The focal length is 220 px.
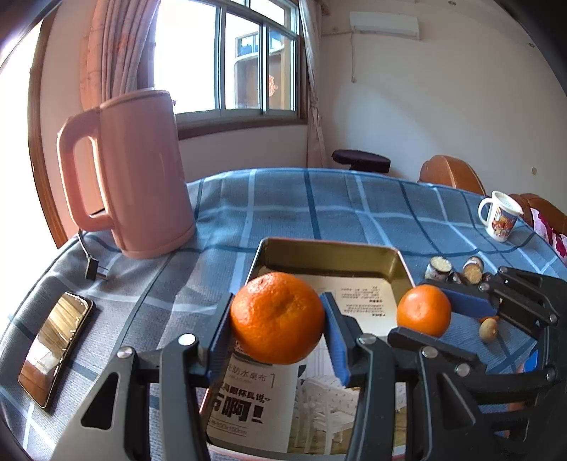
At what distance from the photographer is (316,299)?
9.9 centimetres

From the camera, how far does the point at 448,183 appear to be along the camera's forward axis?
104.7 cm

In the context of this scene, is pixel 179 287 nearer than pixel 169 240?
Yes

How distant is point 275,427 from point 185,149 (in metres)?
1.22

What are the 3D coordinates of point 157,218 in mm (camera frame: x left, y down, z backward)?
(165, -33, -266)

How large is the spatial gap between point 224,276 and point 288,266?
75 millimetres

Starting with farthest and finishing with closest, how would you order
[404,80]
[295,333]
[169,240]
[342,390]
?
[404,80], [169,240], [342,390], [295,333]

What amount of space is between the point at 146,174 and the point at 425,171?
2138 millimetres

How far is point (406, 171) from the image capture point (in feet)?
6.77

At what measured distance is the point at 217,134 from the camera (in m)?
1.18

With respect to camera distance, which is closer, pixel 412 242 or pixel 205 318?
pixel 205 318

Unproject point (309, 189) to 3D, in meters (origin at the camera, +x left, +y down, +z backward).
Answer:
(-0.058, -0.096, -0.382)

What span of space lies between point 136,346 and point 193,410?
0.509 feet

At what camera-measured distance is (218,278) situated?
240mm

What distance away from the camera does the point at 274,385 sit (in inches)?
5.38

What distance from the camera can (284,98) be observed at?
186.6 centimetres

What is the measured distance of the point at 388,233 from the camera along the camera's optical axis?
1.017 feet
